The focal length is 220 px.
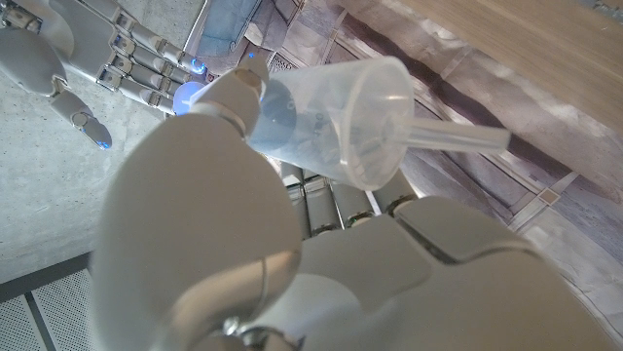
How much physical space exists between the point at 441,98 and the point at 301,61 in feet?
1.372

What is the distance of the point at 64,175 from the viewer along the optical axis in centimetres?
82.6

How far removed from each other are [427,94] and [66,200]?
52.74 inches

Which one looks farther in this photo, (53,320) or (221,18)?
(53,320)

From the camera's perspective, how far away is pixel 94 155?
86.7 cm

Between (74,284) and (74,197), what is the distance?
1.334 ft

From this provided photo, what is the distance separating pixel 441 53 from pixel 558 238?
43.7 centimetres

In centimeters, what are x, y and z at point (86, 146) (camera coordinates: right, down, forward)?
(-83.7, -12.1, 82.3)

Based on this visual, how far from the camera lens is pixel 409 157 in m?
0.512

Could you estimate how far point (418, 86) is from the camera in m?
0.499

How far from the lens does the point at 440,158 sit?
1.639 ft

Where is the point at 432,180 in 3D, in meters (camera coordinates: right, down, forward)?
(0.294, -0.001, 0.503)

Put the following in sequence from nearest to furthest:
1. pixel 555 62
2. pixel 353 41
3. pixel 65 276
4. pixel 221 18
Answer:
pixel 555 62 < pixel 353 41 < pixel 221 18 < pixel 65 276

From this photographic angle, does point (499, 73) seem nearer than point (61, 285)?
Yes

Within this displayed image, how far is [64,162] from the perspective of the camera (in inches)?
31.51

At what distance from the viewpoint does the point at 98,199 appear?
98.7 cm

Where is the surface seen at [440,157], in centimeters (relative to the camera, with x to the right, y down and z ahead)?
(30.9, -5.1, 49.9)

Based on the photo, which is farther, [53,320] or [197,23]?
[53,320]

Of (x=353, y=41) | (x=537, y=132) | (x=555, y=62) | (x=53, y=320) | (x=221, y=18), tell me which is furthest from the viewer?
(x=53, y=320)

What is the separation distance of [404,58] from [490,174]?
0.309m

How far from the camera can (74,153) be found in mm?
808

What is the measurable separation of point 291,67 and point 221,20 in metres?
0.326

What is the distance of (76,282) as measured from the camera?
3.326 ft
